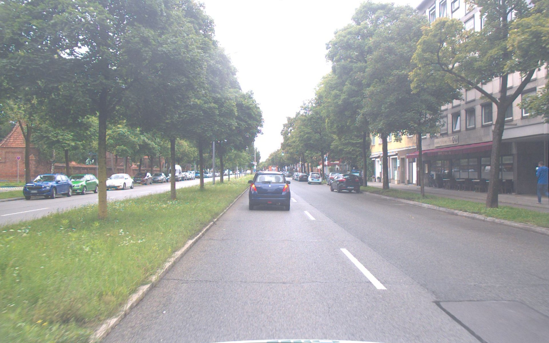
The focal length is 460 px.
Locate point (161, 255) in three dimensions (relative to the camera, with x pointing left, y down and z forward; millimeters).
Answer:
(1864, 1314, 7359)

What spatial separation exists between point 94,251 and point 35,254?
3.19ft

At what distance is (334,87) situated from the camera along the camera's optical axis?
3353 centimetres

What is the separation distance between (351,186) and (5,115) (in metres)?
23.6

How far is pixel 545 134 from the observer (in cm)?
2315

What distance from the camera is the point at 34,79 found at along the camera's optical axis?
31.4ft

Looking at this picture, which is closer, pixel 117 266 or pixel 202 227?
pixel 117 266

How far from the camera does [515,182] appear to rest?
27051mm

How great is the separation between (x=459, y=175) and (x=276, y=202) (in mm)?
20838

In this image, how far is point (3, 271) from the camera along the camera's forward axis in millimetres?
5452

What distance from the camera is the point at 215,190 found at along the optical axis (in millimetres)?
28578

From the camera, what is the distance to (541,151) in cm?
2680

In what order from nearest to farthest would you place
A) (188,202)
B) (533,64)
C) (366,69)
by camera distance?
(533,64)
(188,202)
(366,69)

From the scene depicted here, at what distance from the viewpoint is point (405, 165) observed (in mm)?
46675

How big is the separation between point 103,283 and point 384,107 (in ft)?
68.7

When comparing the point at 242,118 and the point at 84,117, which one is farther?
the point at 242,118

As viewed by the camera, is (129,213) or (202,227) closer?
(202,227)

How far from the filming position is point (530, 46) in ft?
35.9

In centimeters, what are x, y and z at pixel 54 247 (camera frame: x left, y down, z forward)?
(371, 124, 762)

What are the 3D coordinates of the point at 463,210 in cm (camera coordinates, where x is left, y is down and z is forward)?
(-712, 153, 1777)

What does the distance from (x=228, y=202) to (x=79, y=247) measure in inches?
476

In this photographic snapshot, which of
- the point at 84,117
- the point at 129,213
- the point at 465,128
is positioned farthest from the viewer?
the point at 465,128

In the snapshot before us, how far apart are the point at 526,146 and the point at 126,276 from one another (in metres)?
26.8
